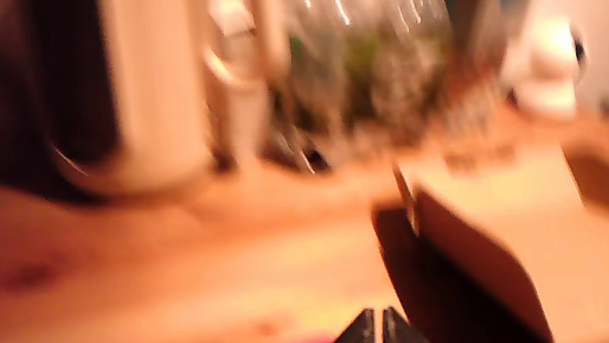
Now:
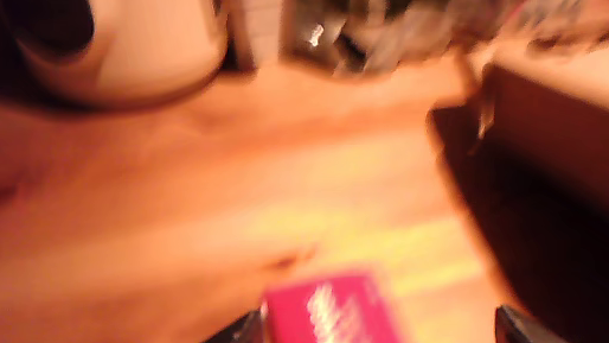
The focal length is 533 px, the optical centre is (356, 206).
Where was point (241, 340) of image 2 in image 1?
on the gripper
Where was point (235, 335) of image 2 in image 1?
on the gripper
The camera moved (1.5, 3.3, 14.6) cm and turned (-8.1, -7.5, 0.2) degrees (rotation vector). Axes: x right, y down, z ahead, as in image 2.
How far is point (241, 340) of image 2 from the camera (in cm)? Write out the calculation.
In image 1: it moves with the camera, so can't triangulate
Depth by eye ≈ 11.1 cm
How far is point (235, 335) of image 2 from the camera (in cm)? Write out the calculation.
In image 1: it moves with the camera, so can't triangulate
Depth by eye ≈ 11.2 cm
